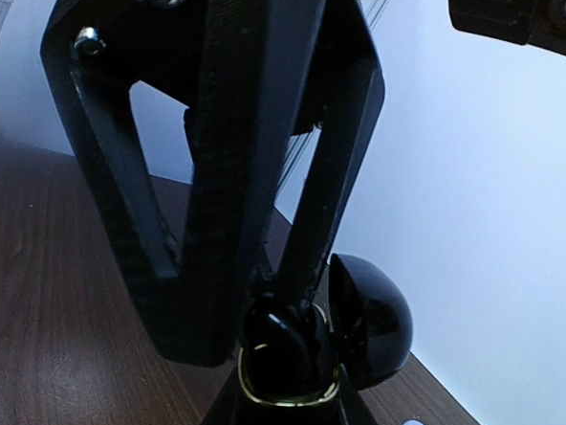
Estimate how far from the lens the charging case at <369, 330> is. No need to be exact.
Looking through the camera, the charging case at <369, 330> is about 7 centimetres away.
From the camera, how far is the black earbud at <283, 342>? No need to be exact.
The distance between the lens and the black earbud at <283, 342> is 7 centimetres.
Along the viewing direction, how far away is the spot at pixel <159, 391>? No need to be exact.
The distance between the lens and the spot at pixel <159, 391> is 25 centimetres.
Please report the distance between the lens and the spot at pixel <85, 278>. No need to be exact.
The spot at pixel <85, 278> appears at a camera distance of 32 centimetres.
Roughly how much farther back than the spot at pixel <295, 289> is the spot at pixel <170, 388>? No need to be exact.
The spot at pixel <170, 388> is more remote from the camera than the spot at pixel <295, 289> by 19 centimetres.
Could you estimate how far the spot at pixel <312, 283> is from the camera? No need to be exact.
In this image, the depth of the spot at pixel <312, 283> is roughly 8 centimetres.
